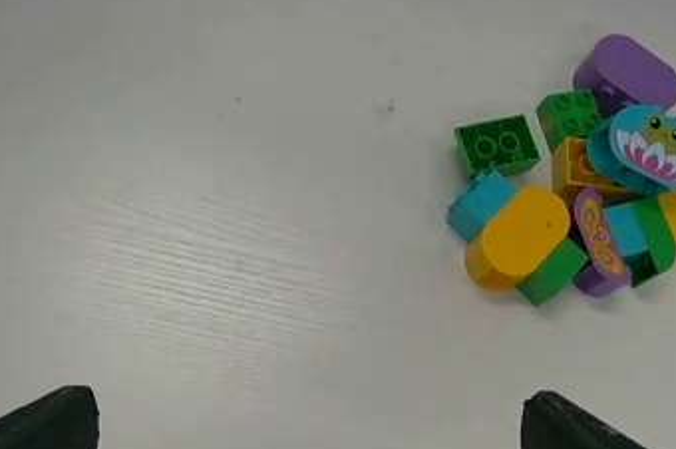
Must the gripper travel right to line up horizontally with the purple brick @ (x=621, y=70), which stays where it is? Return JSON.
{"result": true}
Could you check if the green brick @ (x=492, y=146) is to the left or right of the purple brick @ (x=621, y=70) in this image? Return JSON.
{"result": "left"}
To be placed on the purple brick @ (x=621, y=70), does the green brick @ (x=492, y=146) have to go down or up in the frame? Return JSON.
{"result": "up"}
